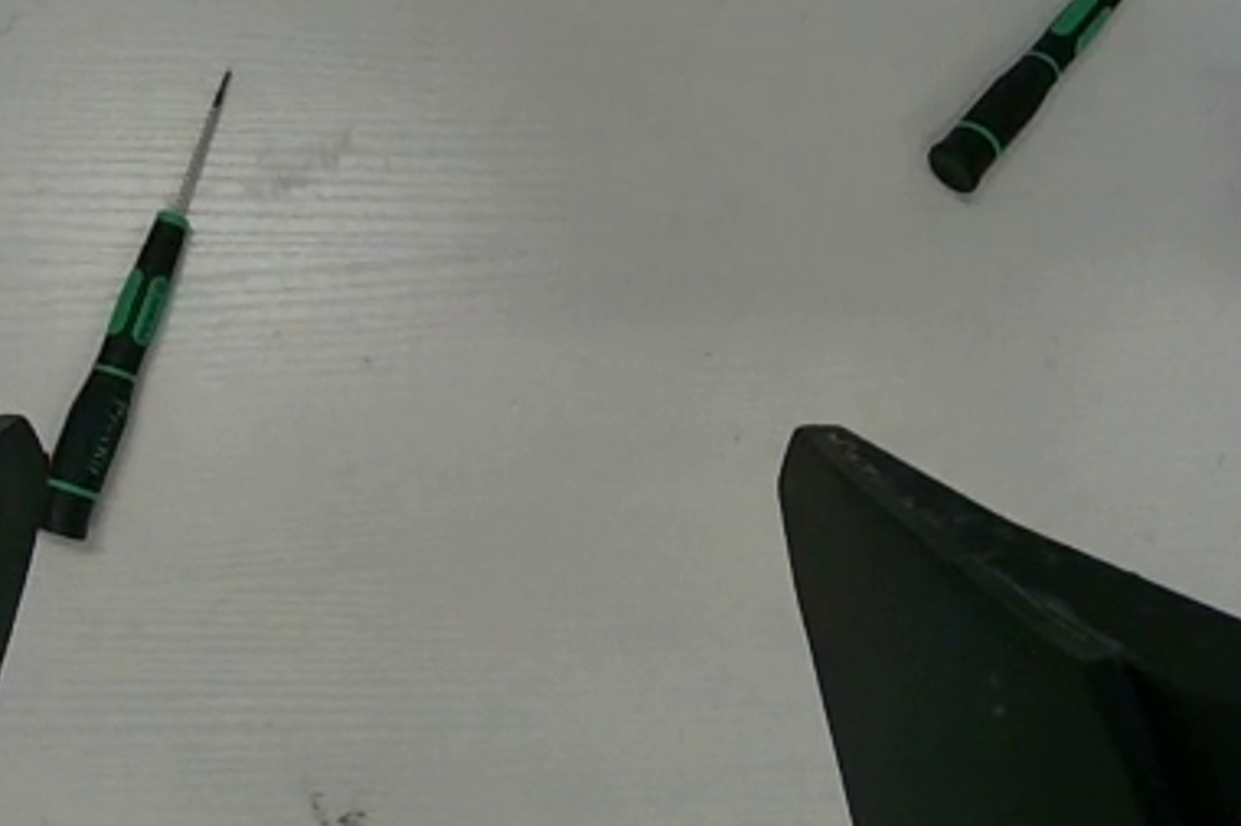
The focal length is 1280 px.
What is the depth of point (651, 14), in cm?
39.9
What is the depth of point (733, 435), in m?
0.376
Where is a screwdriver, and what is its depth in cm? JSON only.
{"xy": [96, 422], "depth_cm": 35.7}
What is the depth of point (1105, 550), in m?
0.376
